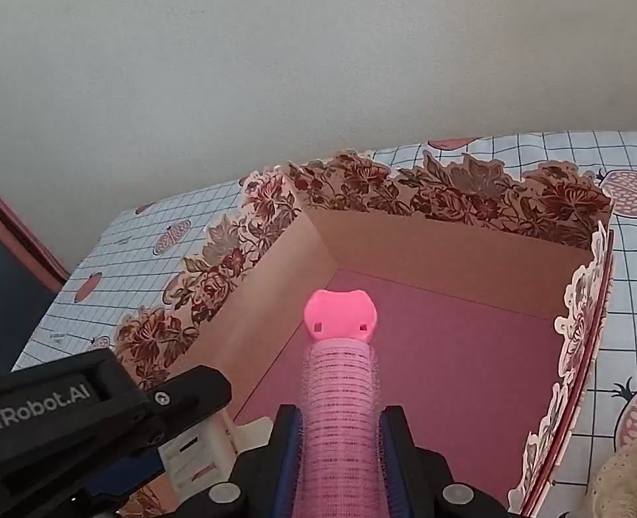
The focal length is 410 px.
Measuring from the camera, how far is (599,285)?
0.418 ft

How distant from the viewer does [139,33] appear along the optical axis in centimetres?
48.2

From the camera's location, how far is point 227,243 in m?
0.241

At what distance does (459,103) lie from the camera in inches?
17.13

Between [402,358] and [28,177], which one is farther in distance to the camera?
[28,177]

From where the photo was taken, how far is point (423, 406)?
206 millimetres

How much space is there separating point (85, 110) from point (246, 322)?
588mm

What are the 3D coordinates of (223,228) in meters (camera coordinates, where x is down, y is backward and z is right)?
(-0.019, -0.237, -0.056)

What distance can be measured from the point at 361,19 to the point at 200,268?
0.347m

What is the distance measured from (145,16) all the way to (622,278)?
620mm

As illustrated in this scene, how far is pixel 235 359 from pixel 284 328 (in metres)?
0.043

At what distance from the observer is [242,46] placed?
1.536 feet

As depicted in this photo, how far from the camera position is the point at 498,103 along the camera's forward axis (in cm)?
41.6

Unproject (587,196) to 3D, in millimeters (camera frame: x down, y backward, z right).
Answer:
(-29, -140, 110)

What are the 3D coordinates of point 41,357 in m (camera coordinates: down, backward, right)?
(0.132, -0.490, -0.416)

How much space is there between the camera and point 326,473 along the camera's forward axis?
0.311ft

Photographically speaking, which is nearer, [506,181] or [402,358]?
[506,181]

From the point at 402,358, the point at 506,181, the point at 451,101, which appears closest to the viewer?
the point at 506,181

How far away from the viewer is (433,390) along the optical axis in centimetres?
21.0

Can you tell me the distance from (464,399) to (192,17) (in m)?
0.531

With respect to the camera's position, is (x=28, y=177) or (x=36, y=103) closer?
(x=36, y=103)

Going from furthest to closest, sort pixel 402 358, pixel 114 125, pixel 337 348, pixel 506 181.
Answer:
pixel 114 125 > pixel 402 358 > pixel 506 181 > pixel 337 348

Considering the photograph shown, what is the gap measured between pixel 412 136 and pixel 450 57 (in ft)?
0.387
